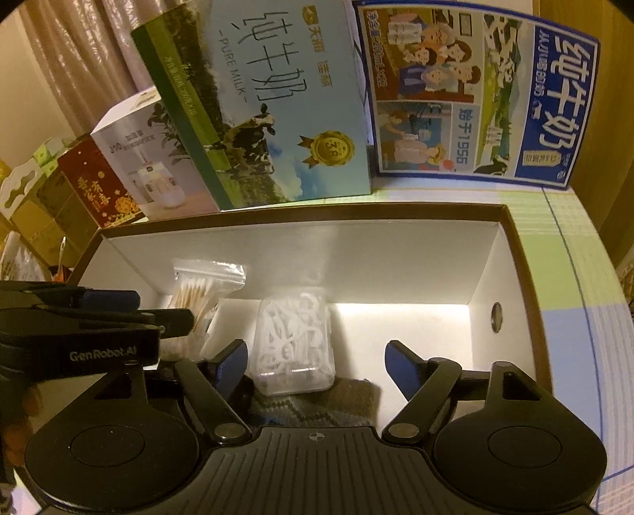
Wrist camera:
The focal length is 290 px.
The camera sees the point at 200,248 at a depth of 22.0 cm.
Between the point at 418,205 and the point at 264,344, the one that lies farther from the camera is the point at 264,344.
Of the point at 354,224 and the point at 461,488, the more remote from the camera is the point at 354,224.
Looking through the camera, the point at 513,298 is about 13.4 cm away.
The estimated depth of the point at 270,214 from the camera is 18.3 cm.
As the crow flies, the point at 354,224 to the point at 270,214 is 5.3 cm.
